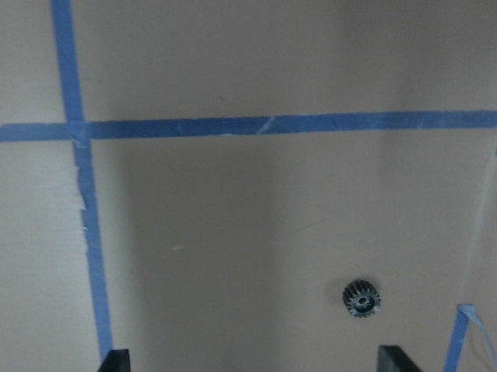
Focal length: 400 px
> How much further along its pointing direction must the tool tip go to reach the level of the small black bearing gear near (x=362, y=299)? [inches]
4.1 in
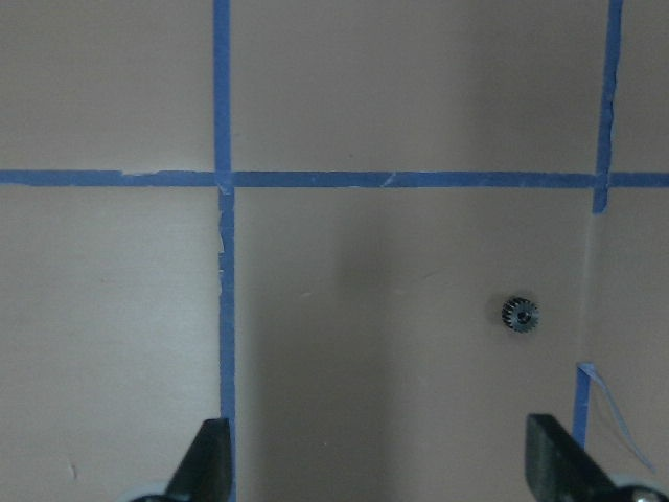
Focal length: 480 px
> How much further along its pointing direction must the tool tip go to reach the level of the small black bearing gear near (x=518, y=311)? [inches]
6.3 in
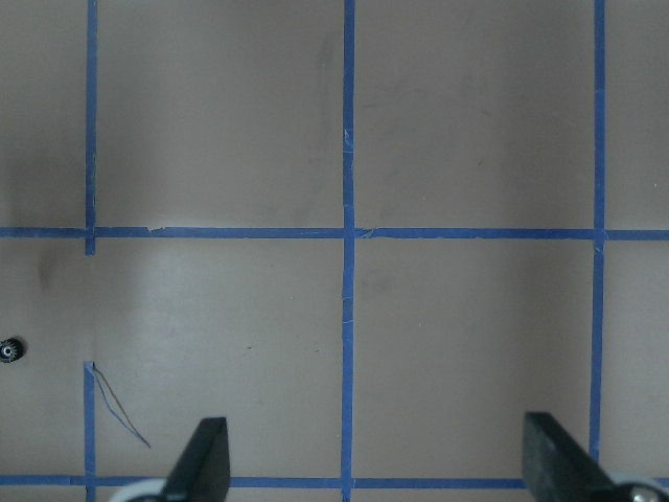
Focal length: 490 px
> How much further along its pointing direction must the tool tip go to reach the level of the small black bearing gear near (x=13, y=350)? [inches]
11.4 in
